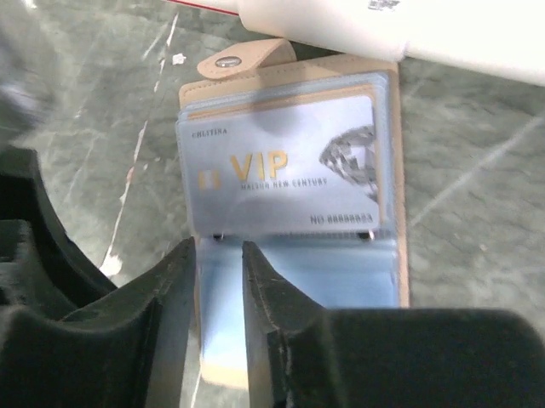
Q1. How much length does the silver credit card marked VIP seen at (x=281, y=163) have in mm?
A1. 88 mm.

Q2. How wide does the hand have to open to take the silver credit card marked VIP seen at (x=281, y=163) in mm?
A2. 55 mm.

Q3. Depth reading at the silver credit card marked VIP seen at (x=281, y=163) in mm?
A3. 160 mm.

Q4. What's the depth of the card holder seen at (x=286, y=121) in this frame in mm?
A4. 157 mm.

